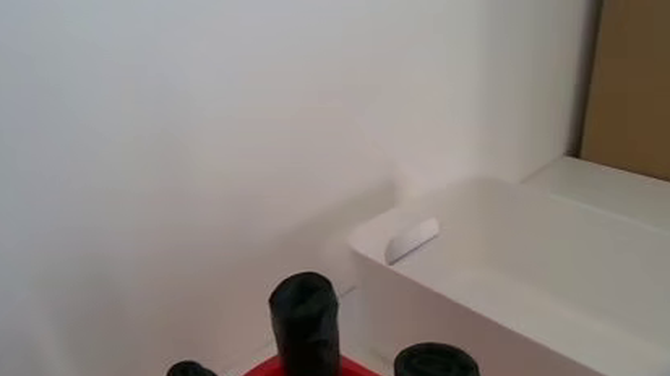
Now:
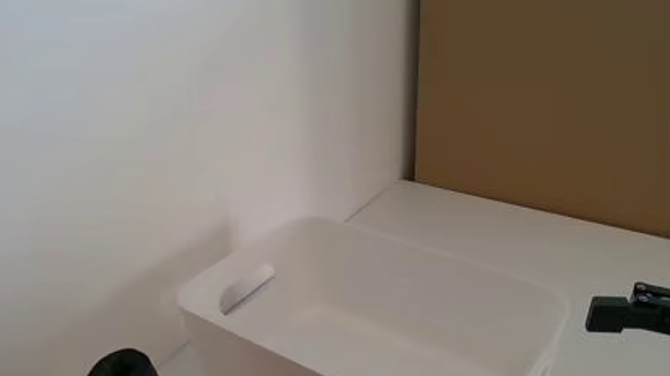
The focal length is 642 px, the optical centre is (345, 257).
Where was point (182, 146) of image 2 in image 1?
[362, 94]
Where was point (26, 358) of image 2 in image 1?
[206, 283]
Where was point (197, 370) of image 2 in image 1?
[355, 318]
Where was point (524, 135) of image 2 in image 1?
out of view
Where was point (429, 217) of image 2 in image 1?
[598, 194]
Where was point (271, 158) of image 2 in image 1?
[444, 116]
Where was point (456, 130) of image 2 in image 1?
[637, 103]
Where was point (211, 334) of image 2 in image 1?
[381, 277]
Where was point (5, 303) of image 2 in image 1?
[194, 227]
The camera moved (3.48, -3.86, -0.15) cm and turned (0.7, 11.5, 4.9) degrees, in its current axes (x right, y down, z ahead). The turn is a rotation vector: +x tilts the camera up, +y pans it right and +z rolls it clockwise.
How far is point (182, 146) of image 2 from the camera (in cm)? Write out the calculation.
In image 1: (362, 94)
Lens distortion: small
Corrected for the turn = (362, 94) rotated by (-0.7, -11.5, -4.9) degrees = (218, 104)
Disparity in y = 104 - 146 = -42 px
Pixels from centre = 104 - 257 = -153 px
Depth = (focal length * move down - pixels from centre * move ahead) / disparity = (642 * (-3.86) - (-153) * (-0.15)) / (-42) = (-2478.12 - 22.95) / (-42) = -2501.07 / (-42) = 59.5 cm
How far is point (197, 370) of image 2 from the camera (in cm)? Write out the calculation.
In image 1: (355, 318)
Lens distortion: small
Corrected for the turn = (355, 318) rotated by (-0.7, -11.5, -4.9) degrees = (231, 332)
Disparity in y = 332 - 370 = -38 px
Pixels from centre = 332 - 257 = 75 px
Depth = (focal length * move down - pixels from centre * move ahead) / disparity = (642 * (-3.86) - 75 * (-0.15)) / (-38) = (-2478.12 - (-11.25)) / (-38) = -2466.87 / (-38) = 64.9 cm
